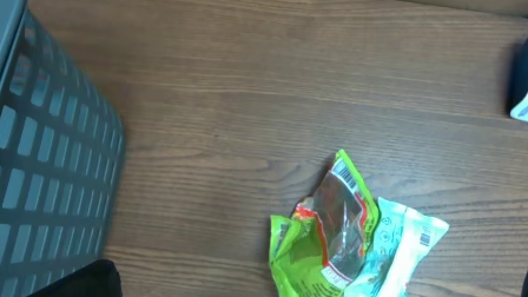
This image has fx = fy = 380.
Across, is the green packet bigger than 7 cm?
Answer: Yep.
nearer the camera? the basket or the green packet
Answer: basket
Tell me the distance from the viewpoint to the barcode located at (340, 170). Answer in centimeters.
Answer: 43.1
